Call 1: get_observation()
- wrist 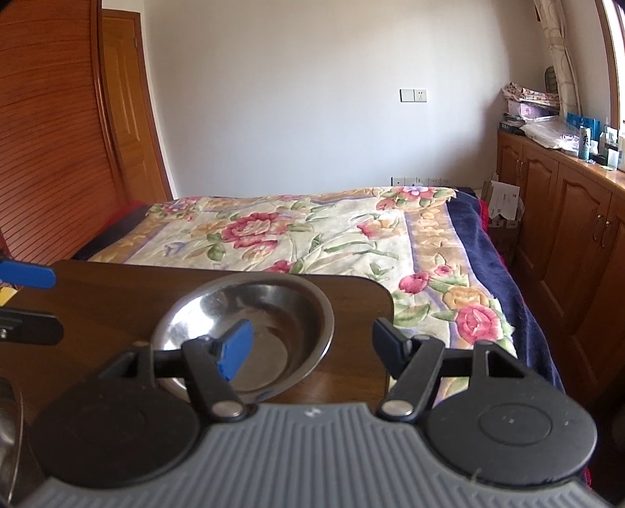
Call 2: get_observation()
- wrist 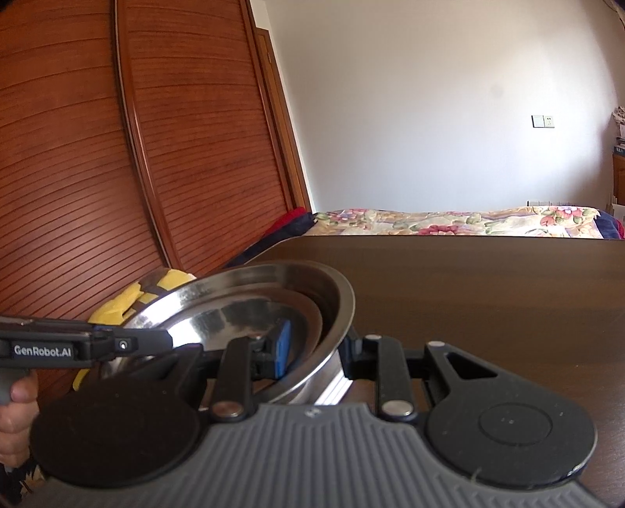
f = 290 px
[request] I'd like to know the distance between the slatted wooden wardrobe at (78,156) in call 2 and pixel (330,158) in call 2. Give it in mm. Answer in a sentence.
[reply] A straight line from the slatted wooden wardrobe at (78,156) in call 2 to pixel (330,158) in call 2 would be 1930 millimeters long.
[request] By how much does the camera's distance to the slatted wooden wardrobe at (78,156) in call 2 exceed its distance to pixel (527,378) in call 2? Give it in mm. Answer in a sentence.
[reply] The distance from the camera to the slatted wooden wardrobe at (78,156) in call 2 exceeds that to pixel (527,378) in call 2 by 478 millimeters.
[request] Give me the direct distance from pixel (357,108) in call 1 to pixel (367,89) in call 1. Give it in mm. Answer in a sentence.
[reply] From pixel (357,108) in call 1 to pixel (367,89) in call 1 it is 147 millimeters.
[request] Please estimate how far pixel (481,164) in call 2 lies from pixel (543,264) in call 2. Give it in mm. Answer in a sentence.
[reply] The actual distance between pixel (481,164) in call 2 and pixel (543,264) in call 2 is close to 1787 millimeters.
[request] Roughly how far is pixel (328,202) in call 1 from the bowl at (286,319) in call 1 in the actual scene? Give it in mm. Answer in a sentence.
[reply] The segment joining pixel (328,202) in call 1 and the bowl at (286,319) in call 1 has a length of 1038 millimeters.
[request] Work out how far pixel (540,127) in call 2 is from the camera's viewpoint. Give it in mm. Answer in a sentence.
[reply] In camera coordinates, pixel (540,127) in call 2 has a depth of 1331 millimeters.
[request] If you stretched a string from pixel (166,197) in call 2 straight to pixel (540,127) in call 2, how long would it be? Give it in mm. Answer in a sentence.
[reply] Pixel (540,127) in call 2 lies at a distance from pixel (166,197) in call 2 of about 2143 millimeters.
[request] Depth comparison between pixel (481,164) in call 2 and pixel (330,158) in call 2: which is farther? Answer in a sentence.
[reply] Of pixel (481,164) in call 2 and pixel (330,158) in call 2, the one with the larger depth is pixel (330,158) in call 2.
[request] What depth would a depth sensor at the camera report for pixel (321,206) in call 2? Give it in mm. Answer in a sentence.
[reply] From where the picture was taken, pixel (321,206) in call 2 is about 2532 millimeters away.
